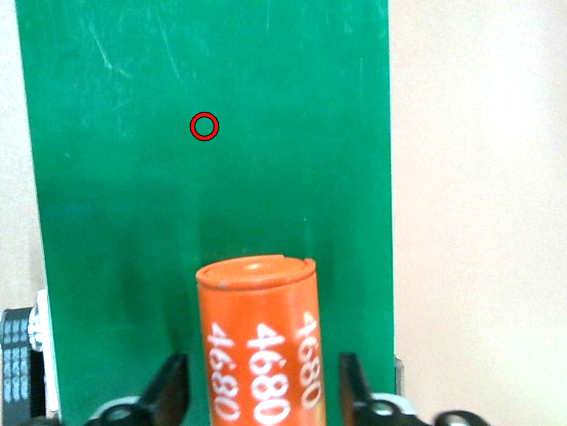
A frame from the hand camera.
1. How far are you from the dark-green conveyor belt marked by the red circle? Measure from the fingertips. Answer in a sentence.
The distance separating the dark-green conveyor belt marked by the red circle from the fingertips is 0.103 m.
